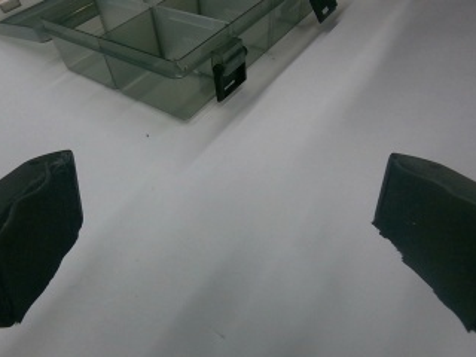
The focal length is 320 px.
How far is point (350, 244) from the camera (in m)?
0.14
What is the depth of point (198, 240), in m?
0.15
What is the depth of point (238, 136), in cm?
18.7
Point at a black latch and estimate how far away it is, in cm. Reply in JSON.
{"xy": [228, 55], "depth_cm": 18.5}
